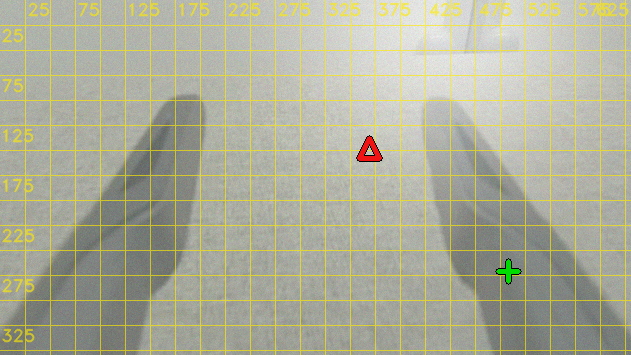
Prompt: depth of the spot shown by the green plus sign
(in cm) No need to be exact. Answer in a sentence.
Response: It's about 8 cm away.

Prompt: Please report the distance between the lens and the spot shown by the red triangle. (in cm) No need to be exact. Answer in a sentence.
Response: It's roughly 21 cm from the lens.

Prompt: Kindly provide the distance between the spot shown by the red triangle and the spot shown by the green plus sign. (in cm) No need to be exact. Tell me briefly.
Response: 14 cm or so.

